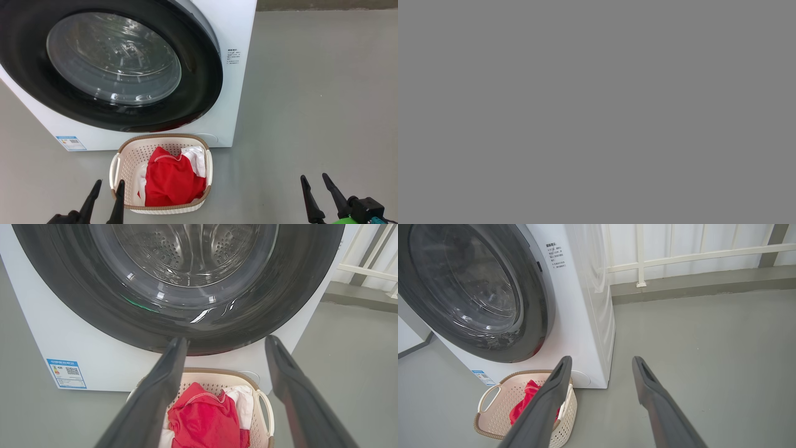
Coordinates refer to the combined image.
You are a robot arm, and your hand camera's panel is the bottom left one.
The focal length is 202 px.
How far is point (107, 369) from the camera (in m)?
0.497
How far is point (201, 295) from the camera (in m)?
0.423
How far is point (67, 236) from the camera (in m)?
0.296
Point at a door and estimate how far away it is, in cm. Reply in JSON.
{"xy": [310, 247], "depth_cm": 32.4}
